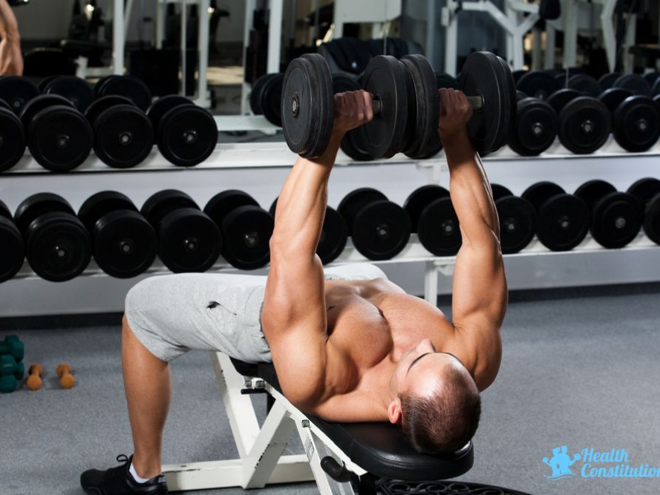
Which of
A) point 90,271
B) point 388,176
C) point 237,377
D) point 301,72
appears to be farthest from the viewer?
point 388,176

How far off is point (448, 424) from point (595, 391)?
1824mm

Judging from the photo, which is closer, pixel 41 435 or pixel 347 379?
pixel 347 379

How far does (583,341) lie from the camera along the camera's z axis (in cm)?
409

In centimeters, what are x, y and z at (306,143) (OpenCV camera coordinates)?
(-5, -21, 186)

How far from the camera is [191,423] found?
10.2ft

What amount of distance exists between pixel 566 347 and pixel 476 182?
80.9 inches

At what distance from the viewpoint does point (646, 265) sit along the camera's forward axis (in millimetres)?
4983

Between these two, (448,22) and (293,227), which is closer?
(293,227)

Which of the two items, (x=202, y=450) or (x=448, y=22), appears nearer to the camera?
(x=202, y=450)

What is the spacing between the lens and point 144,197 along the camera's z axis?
13.7ft

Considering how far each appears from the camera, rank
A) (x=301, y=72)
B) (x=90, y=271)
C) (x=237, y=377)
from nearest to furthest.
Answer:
(x=301, y=72) → (x=237, y=377) → (x=90, y=271)

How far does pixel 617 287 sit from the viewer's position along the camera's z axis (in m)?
4.95

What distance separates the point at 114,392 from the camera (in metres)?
3.32

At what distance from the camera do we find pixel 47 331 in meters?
3.99

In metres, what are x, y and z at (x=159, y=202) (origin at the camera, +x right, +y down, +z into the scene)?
(-0.67, -0.18, 3.60)

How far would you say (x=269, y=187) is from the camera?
436 cm

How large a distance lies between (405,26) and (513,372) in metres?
1.93

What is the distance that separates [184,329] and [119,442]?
762 millimetres

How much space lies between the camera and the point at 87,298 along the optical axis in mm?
4117

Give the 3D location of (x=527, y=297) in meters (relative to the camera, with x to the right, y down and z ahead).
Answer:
(1.02, 0.26, 4.73)

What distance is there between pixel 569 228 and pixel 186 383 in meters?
1.82

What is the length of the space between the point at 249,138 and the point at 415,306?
2443 millimetres
